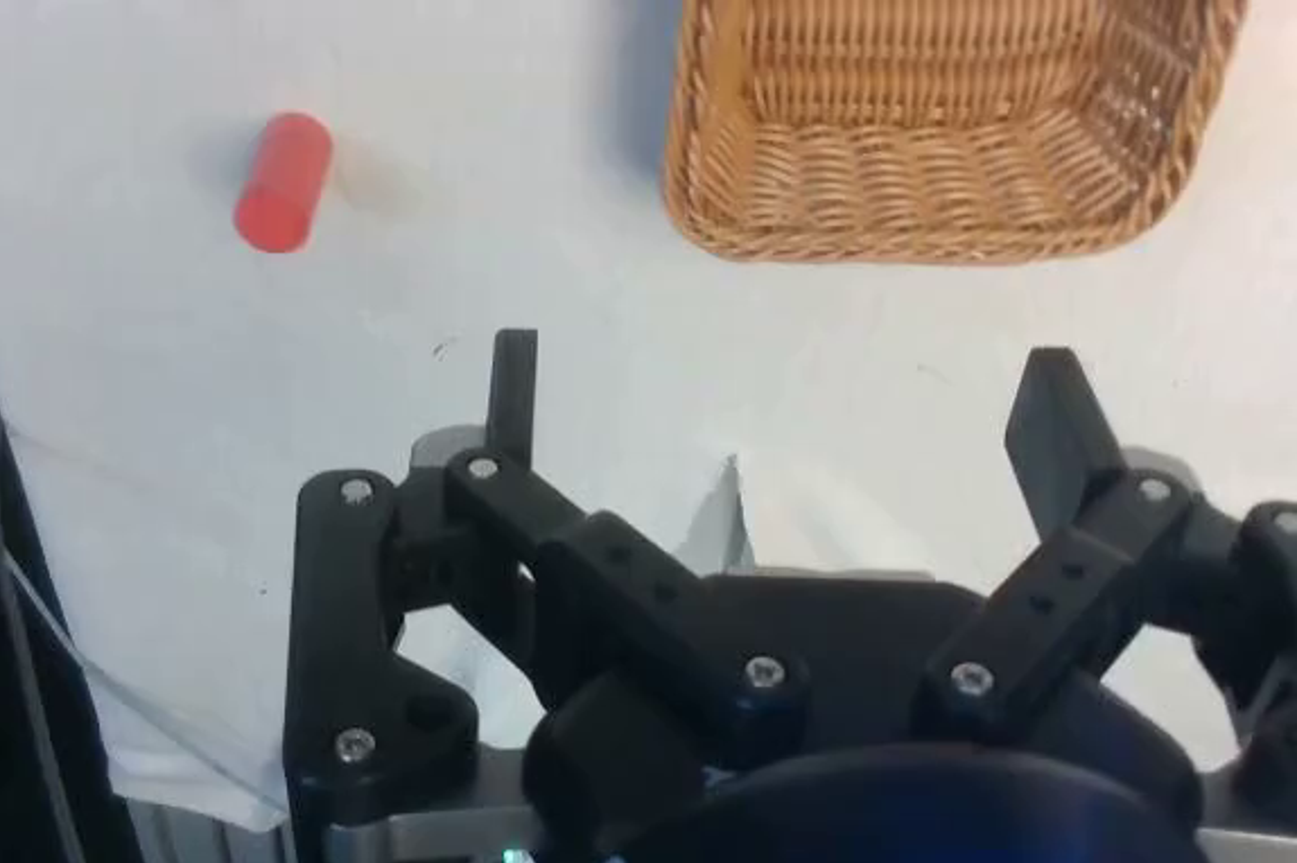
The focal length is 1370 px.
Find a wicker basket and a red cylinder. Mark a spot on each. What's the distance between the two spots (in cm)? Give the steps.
Wicker basket: pixel (934, 161), depth ≈ 54.6 cm
Red cylinder: pixel (285, 179), depth ≈ 53.7 cm
Gap in the image plane ≈ 25.4 cm
Depth gap = 54.6 - 53.7 = 0.9 cm
Distance = √(gap in the image plane² + depth gap²) = √(25.4² + 0.9²) = 25.4 cm
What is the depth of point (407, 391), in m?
0.679
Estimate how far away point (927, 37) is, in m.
0.521
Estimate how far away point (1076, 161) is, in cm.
54.0
